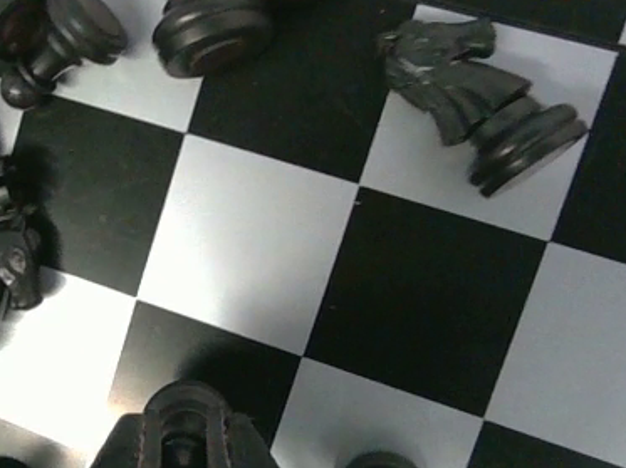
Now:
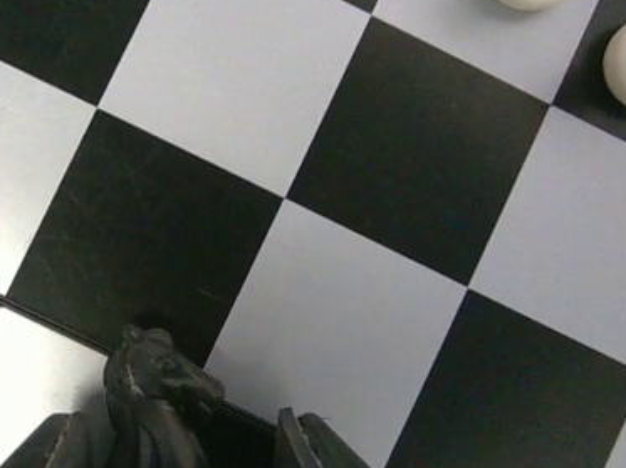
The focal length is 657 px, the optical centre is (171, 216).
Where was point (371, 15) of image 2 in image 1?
out of view
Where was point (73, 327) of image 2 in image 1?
[487, 11]
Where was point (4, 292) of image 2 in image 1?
out of view
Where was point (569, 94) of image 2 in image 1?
out of view
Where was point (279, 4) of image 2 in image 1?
out of view
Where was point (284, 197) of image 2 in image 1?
out of view
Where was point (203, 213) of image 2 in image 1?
out of view
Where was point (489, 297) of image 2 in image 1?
out of view
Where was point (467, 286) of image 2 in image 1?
out of view
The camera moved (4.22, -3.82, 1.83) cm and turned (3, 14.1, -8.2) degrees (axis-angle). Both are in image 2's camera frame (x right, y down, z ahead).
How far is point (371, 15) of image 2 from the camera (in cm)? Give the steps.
In image 1: out of view, so can't triangulate
Estimated depth ≈ 10.1 cm
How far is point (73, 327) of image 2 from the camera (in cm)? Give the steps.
In image 1: (487, 11)
Lens distortion: small
With the camera's turn undone = (487, 11) rotated by (-3, -14.1, 8.2) degrees = (324, 95)
Parallax in x = 324 − 73 = 251 px
Pixels from centre = 324 − 171 = 153 px
Depth = (focal length × move right − pixels from centre × move ahead) / parallax = (657 × 4.22 − 153 × 1.83) / 251 = (2772.54 − 279.99) / 251 = 2492.55 / 251 = 9.9 cm
